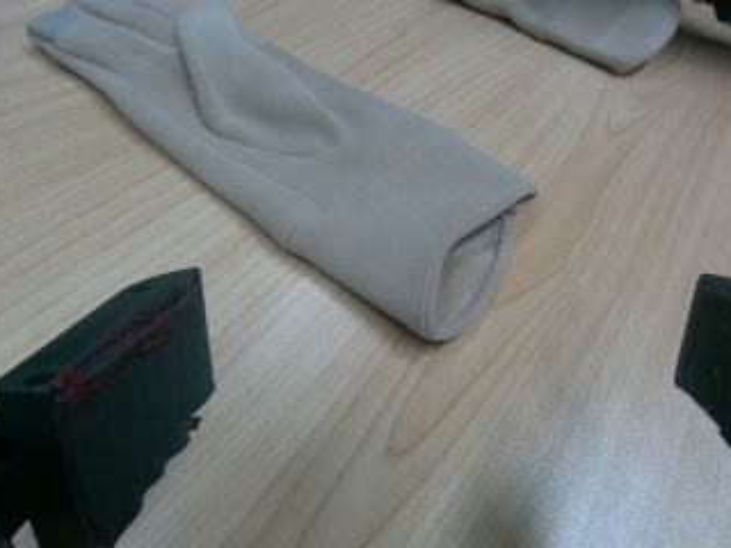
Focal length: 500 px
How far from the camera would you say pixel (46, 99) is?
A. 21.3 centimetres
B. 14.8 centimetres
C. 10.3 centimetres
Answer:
A
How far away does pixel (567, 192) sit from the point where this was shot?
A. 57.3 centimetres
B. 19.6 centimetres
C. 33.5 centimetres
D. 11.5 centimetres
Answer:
B
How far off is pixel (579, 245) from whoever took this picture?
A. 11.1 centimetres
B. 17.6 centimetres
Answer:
B
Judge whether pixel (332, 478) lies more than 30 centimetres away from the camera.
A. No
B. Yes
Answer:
A
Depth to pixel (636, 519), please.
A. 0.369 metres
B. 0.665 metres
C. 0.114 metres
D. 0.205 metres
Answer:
C
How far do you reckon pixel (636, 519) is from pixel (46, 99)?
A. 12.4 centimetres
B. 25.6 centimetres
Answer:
B
